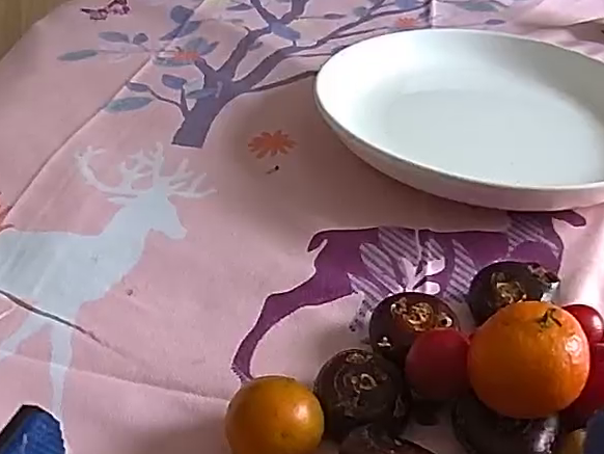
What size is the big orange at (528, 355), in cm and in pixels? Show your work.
Physical size: about 4.3 cm
Edge pixels: (528, 301), (528, 418)
Size in the image = 418 - 301 = 117 px
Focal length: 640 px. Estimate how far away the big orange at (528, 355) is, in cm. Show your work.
Distance from the camera = focal length * physical size / size in the image = 640 * 4.3 / 117 = 23.5 cm
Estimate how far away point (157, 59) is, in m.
0.576
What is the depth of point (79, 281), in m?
0.329
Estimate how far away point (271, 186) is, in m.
0.399
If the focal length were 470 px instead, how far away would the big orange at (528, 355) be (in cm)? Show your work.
Distance from the camera = focal length * physical size / size in the image = 470 * 4.3 / 117 = 17.3 cm
